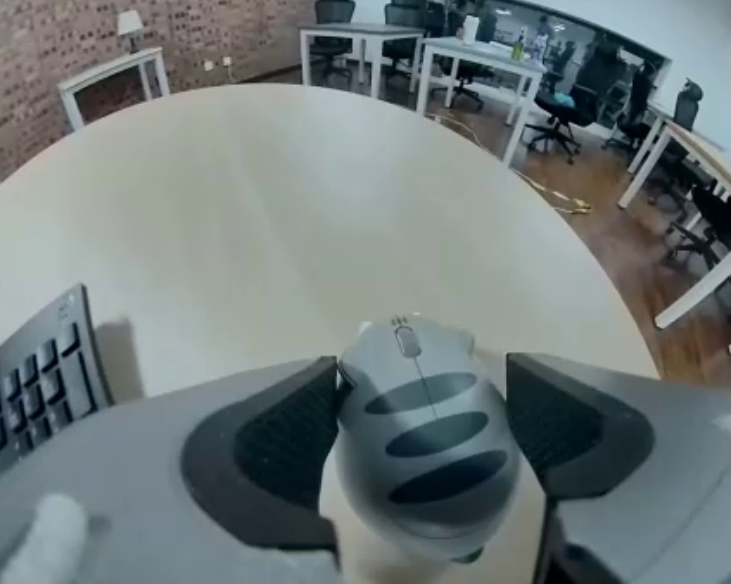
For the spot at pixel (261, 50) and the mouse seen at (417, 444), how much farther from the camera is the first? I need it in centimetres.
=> 223.9
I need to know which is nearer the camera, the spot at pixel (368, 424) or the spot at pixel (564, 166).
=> spot at pixel (368, 424)
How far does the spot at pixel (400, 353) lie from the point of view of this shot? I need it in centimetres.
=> 7.8
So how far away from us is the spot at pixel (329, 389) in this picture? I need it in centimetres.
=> 8.4
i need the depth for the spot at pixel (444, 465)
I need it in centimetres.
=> 7.5
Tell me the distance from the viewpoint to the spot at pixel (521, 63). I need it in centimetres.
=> 92.4
